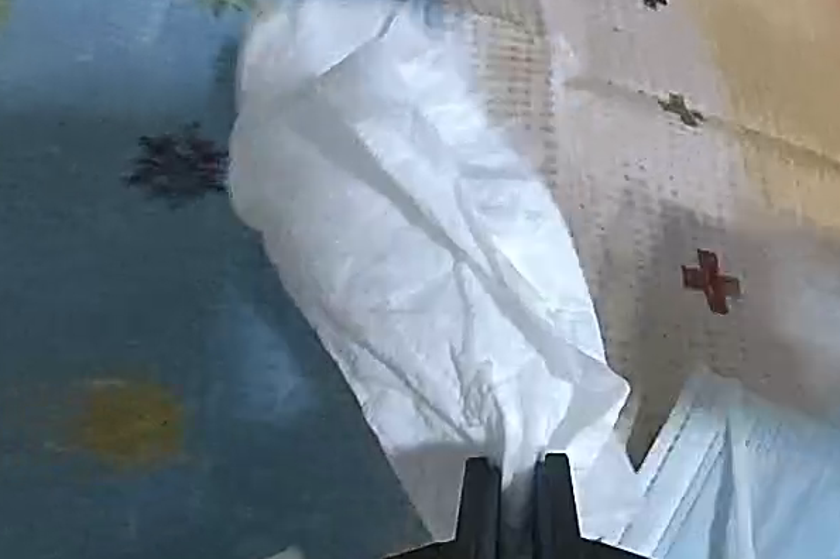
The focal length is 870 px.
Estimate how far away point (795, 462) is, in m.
0.178
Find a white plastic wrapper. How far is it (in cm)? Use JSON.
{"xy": [417, 240], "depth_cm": 15.5}
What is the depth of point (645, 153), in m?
0.248
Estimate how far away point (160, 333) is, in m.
0.159
